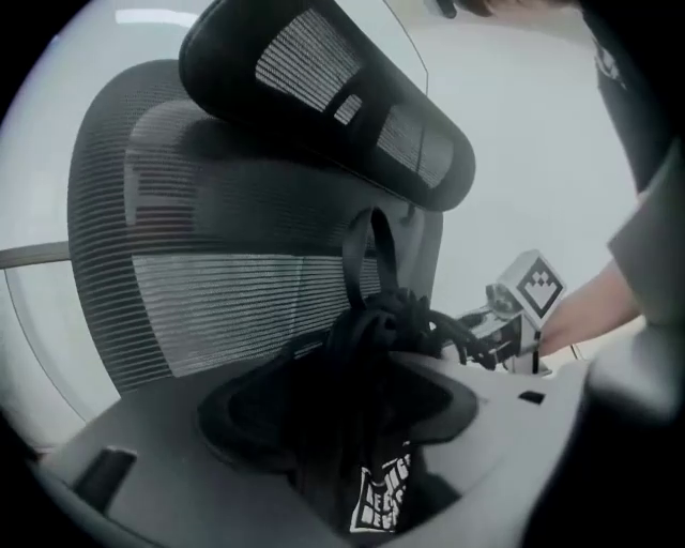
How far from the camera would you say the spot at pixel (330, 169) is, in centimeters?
16.0 cm.
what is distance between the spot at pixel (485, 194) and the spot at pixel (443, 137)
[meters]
0.355 m.
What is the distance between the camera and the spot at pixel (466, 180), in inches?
8.2 in.
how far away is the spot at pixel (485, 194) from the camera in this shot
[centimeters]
37.9 cm.
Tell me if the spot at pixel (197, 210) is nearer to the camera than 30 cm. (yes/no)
Yes.
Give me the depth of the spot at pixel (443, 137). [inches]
7.2 in.
